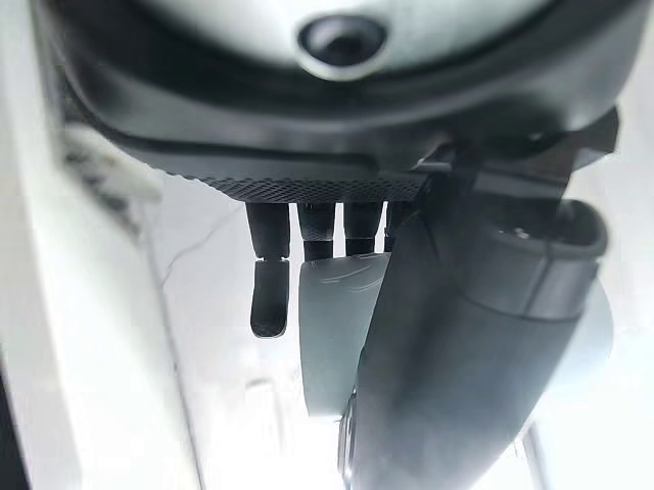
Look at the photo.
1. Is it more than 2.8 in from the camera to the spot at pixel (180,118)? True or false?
false
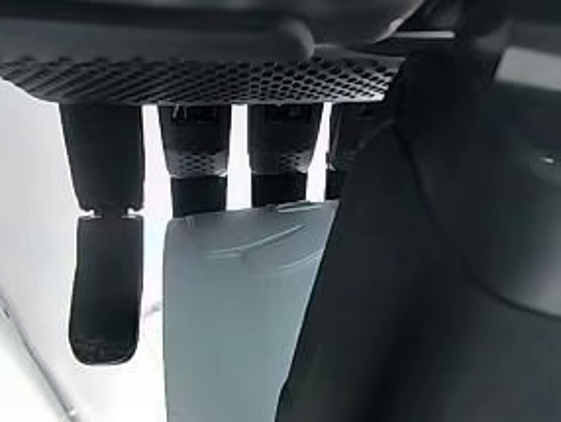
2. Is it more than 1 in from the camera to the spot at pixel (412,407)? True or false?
true
